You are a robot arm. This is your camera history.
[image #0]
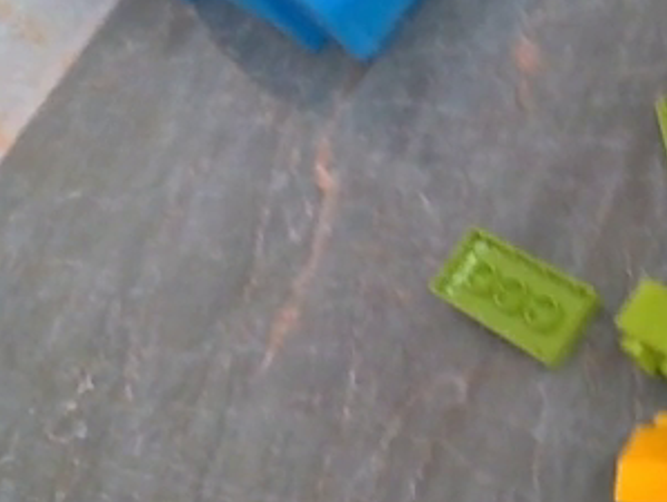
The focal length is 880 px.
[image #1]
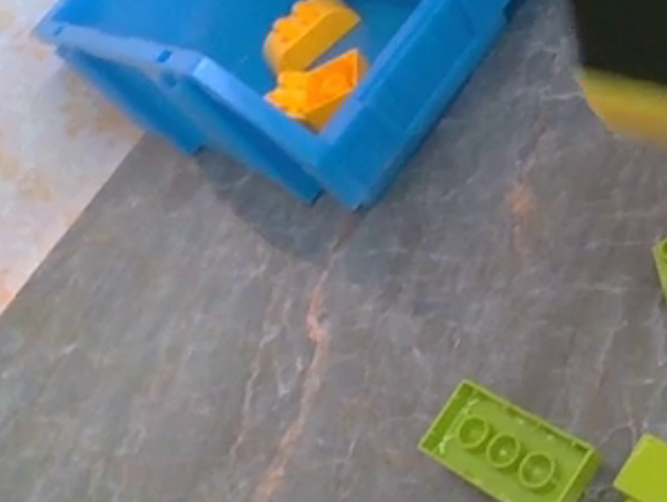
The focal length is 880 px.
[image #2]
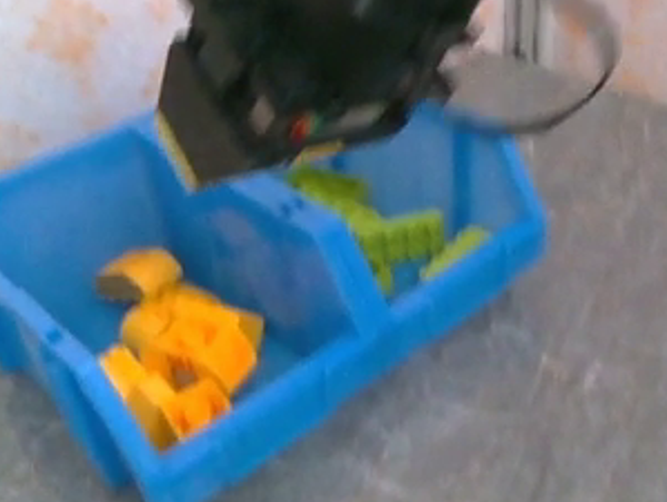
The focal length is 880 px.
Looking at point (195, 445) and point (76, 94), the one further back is point (76, 94).
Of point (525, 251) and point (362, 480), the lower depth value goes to point (362, 480).
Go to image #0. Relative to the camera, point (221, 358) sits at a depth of 42 cm.
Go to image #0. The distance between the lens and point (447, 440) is 33 cm.
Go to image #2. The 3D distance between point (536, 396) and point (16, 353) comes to 33 cm.
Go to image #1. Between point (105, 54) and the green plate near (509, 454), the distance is 29 cm.
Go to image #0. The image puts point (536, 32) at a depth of 40 cm.
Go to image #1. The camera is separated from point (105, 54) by 46 cm.
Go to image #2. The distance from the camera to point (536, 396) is 52 cm.
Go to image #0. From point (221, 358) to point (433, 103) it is 16 cm.
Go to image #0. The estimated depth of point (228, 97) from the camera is 51 cm.
